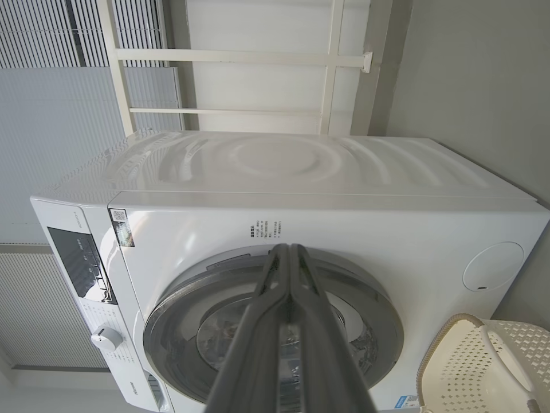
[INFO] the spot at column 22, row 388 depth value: 187.9 centimetres
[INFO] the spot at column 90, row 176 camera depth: 45.2 centimetres
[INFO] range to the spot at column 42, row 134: 117.0 centimetres
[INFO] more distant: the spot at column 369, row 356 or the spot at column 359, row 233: the spot at column 369, row 356
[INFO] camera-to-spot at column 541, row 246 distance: 42.2 centimetres
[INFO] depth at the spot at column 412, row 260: 42.0 centimetres
